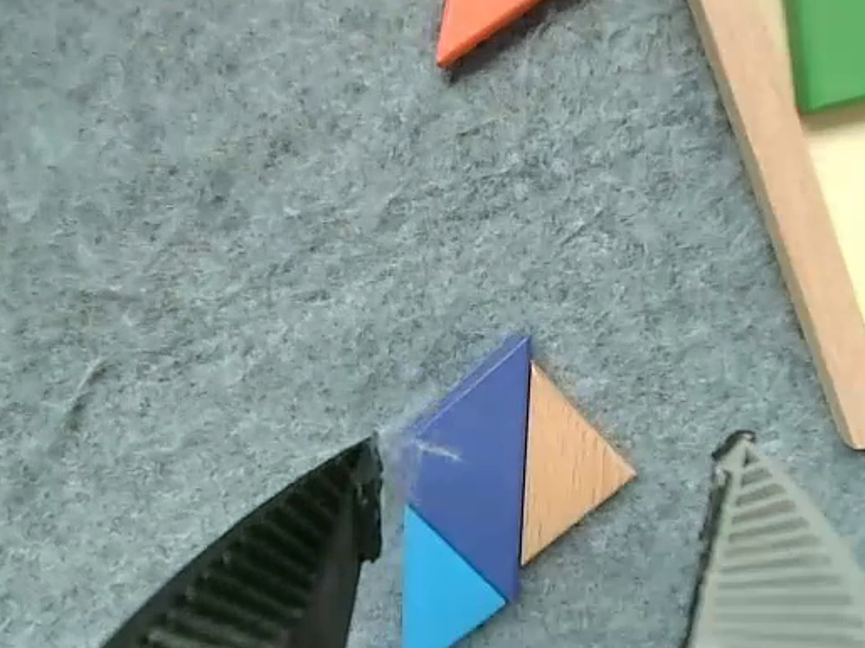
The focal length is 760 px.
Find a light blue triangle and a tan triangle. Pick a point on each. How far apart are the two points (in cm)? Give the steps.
Light blue triangle: pixel (441, 593), depth ≈ 18.0 cm
Tan triangle: pixel (569, 468), depth ≈ 17.0 cm
Gap across the image ≈ 4.2 cm
Depth gap = 18.0 - 17.0 = 1.0 cm
Distance = sqrt(gap across the image^2 + depth gap^2) = sqrt(4.2^2 + 1.0^2) = 4.3 cm
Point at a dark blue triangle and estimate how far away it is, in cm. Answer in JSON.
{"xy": [473, 451], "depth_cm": 17.1}
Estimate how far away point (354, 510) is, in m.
0.118
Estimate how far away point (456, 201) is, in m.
0.168
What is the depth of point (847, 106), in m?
0.153
